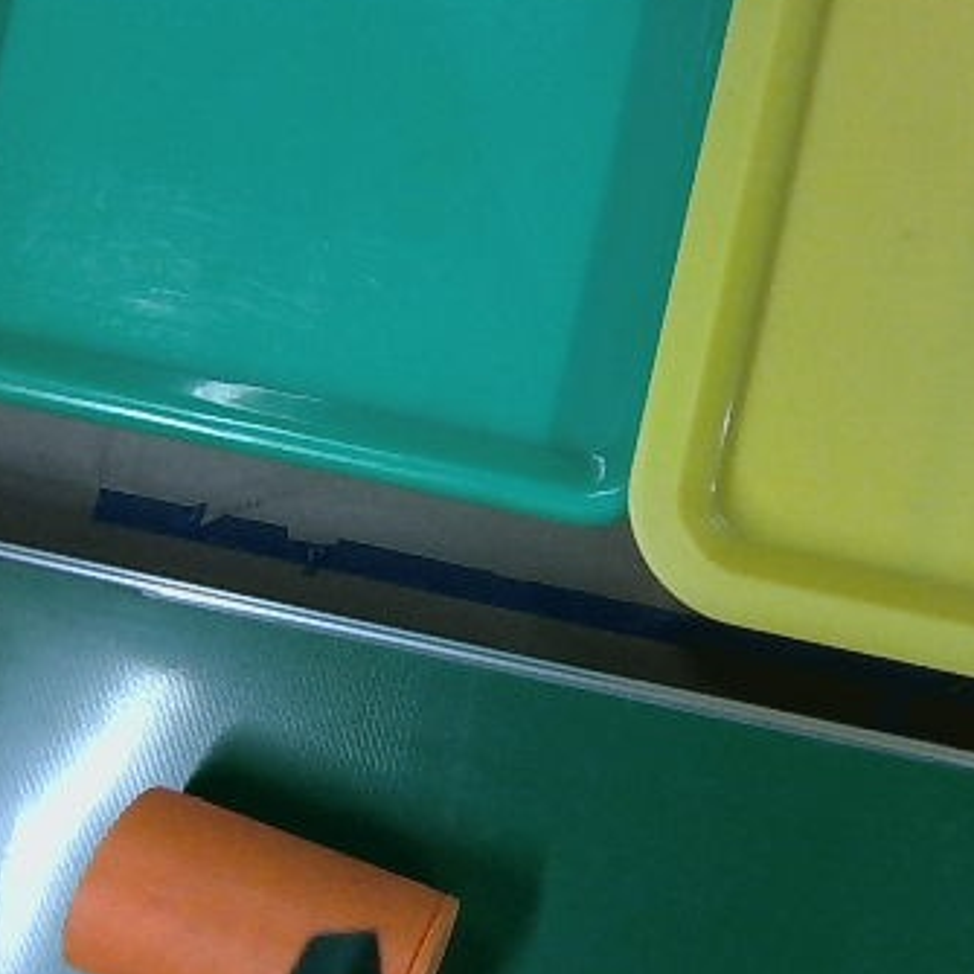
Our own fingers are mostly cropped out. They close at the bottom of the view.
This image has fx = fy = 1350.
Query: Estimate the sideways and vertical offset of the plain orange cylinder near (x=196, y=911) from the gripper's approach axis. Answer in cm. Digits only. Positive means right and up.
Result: (-12.6, -6.3)
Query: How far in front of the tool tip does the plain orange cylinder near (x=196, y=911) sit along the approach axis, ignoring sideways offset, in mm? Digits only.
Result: 150
